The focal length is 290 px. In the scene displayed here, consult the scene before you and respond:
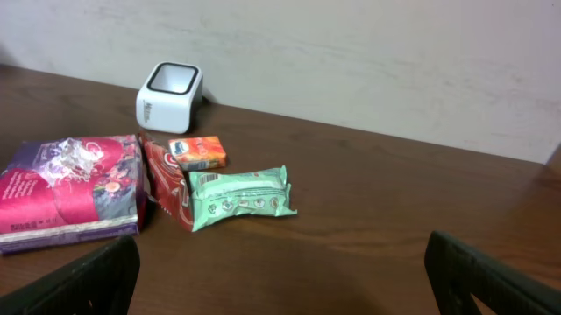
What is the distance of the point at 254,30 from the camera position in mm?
536

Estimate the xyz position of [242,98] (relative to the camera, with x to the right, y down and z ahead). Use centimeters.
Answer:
(-7.6, -12.3, 60.6)

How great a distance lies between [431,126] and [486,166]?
128mm

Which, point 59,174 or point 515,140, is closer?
point 59,174

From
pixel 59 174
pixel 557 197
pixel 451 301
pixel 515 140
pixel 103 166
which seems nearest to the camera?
pixel 451 301

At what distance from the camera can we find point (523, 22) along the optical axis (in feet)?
1.606

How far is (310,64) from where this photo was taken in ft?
1.827

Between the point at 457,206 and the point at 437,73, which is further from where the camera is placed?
the point at 437,73

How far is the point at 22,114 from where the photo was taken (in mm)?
456

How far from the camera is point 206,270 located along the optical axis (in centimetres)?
26.8

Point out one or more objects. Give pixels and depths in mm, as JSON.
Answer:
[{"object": "mint packet", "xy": [238, 197], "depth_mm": 321}, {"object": "scanner", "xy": [169, 96], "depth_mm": 453}]

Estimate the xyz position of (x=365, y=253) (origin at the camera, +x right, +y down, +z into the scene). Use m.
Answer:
(0.098, 0.109, 0.318)

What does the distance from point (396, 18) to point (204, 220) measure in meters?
0.471

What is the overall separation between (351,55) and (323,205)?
0.315m

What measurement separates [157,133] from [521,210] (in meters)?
0.599

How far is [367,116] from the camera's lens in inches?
23.61

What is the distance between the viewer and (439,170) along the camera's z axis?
20.34 inches

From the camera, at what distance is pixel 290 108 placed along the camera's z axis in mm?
607
